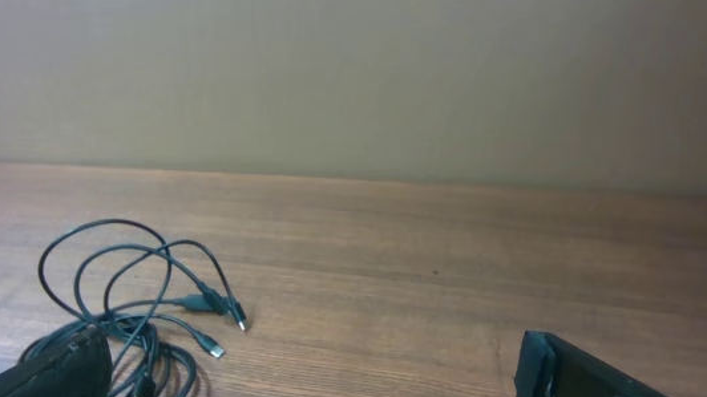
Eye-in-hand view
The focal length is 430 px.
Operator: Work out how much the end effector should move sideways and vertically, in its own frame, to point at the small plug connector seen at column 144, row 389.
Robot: left by 120 mm, down by 169 mm
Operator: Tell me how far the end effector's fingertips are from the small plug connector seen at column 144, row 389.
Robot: 248 mm
